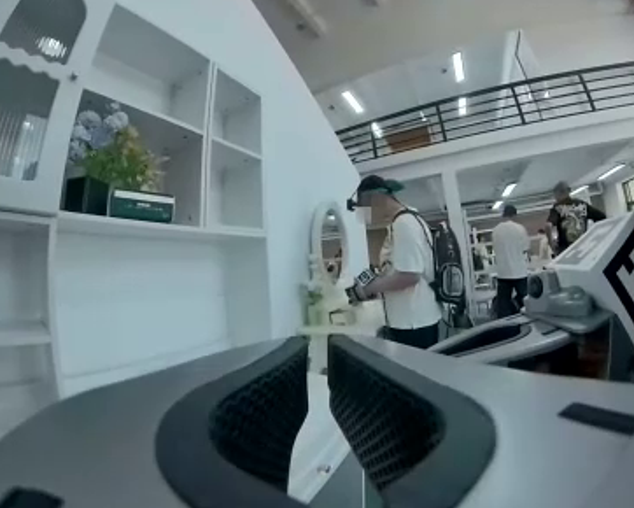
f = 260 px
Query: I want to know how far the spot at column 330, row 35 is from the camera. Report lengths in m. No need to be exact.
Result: 4.27
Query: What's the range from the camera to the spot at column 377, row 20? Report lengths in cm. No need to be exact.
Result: 377
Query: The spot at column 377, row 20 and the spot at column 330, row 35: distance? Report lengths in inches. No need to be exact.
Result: 41
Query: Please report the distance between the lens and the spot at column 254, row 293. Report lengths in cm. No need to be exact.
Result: 104
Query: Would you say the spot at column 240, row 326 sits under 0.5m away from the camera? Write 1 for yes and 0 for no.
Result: 0
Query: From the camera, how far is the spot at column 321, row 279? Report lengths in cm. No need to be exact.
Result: 166
